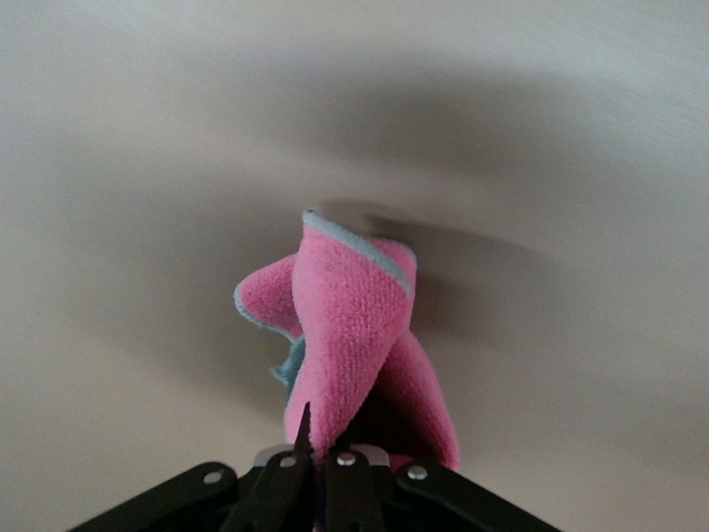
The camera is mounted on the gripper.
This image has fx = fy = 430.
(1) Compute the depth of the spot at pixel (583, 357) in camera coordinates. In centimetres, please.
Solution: 19.2 centimetres
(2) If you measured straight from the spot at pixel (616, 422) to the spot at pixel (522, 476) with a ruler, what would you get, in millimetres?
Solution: 57 millimetres
